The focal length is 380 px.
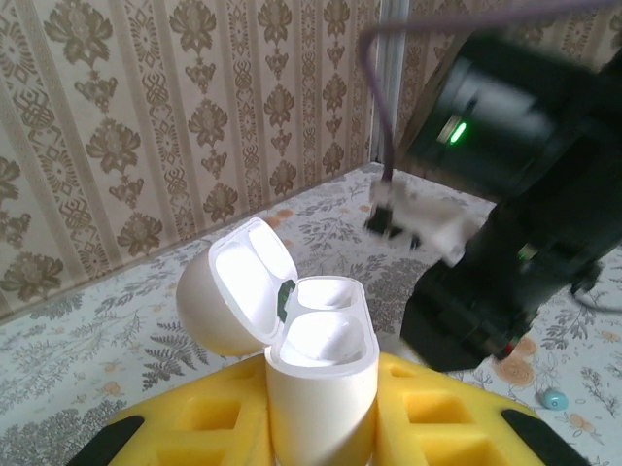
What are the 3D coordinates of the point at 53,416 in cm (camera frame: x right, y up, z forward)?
(-24.1, -16.9, 34.6)

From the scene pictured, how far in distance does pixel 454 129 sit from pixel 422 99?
3.5 cm

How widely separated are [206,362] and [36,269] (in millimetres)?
275

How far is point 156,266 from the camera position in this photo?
21.05 inches

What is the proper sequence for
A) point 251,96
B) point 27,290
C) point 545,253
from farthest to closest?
point 251,96, point 27,290, point 545,253

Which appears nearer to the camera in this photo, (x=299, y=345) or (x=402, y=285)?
(x=299, y=345)

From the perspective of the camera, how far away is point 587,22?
0.552 m

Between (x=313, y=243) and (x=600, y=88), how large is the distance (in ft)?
1.488

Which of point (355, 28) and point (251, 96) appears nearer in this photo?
point (251, 96)

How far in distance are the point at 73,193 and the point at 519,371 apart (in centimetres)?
56.3

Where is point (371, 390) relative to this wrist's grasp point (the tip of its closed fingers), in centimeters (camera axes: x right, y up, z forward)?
(0.8, 0.6, -2.6)

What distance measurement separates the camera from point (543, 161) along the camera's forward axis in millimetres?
166

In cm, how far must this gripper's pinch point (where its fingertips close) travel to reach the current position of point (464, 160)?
12.4

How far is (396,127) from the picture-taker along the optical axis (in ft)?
2.827

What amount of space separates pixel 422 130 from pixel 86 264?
1.706 ft

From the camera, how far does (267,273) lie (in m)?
0.087

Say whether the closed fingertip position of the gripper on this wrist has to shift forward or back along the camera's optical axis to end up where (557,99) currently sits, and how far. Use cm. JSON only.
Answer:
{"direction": "forward", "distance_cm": 6.7}

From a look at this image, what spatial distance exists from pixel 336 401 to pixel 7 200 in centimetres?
52.1

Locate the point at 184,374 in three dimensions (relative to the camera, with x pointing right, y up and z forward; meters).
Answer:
(-0.133, -0.144, 0.385)

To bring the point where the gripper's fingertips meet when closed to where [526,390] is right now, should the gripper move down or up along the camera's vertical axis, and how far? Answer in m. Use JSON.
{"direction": "down", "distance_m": 0.120}

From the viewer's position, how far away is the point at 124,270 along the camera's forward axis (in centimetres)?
54.3

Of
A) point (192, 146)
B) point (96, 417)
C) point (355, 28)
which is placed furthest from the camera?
point (355, 28)

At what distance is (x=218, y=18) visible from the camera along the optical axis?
52.5cm

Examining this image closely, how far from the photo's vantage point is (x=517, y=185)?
17.4 cm

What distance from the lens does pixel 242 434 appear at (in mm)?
59

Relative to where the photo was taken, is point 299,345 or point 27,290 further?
point 27,290

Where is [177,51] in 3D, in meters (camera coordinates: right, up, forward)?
(-0.184, 0.244, 0.505)
